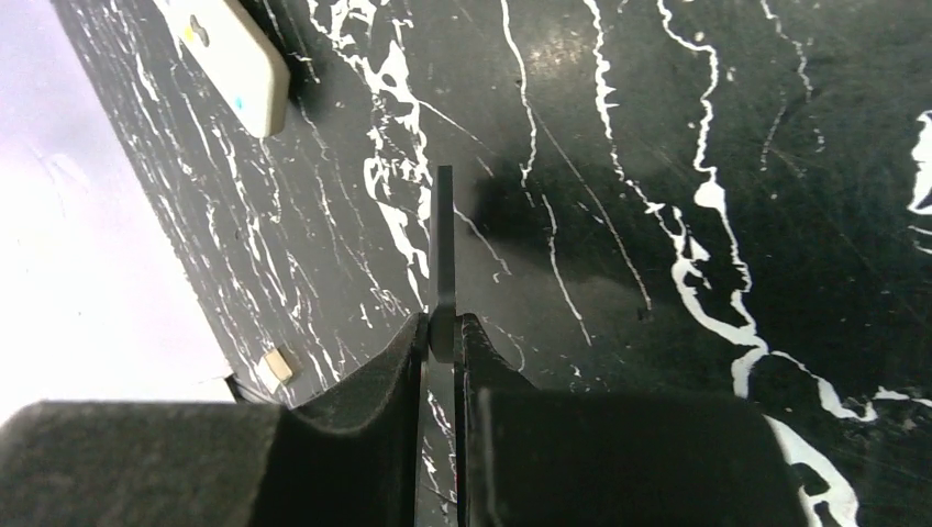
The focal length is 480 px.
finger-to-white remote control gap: 19.6 cm
